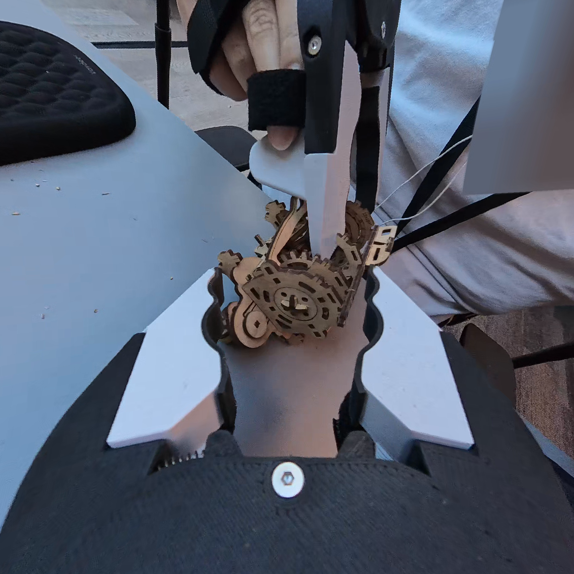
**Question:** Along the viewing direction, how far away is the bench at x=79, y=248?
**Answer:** 16.6 centimetres.

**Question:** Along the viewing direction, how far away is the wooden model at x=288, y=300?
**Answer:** 13.6 centimetres.

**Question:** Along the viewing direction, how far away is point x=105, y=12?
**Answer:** 173.7 centimetres.

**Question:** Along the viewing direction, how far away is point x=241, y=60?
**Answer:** 14.0 centimetres.

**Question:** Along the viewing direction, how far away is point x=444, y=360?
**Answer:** 7.7 centimetres.

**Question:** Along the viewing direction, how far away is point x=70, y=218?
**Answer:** 17.4 centimetres.

